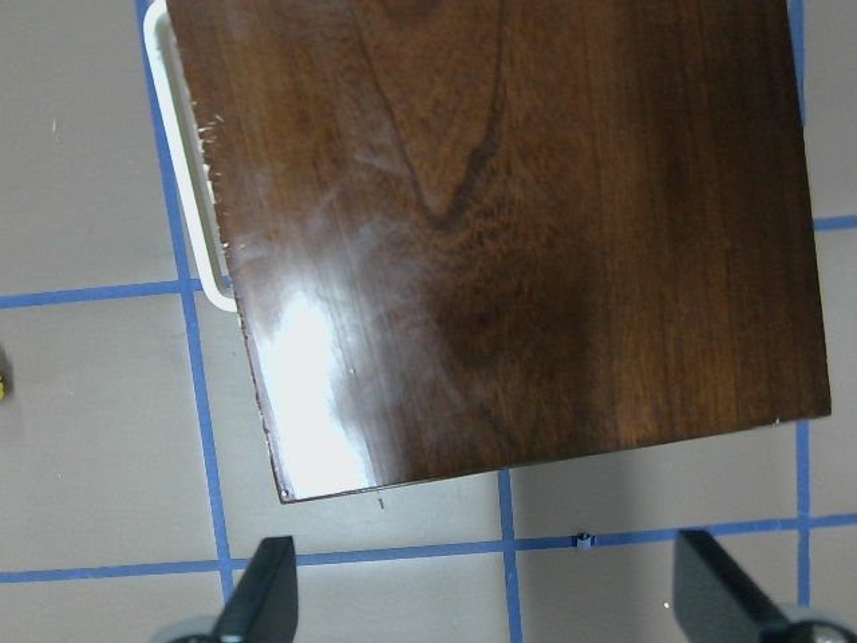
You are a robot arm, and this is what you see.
State the gripper-frame displacement from the fingertips to the white bent handle. Roughly is fine.

The displacement from the fingertips to the white bent handle in the end-effector frame is 15 centimetres to the left, 18 centimetres up and 18 centimetres forward.

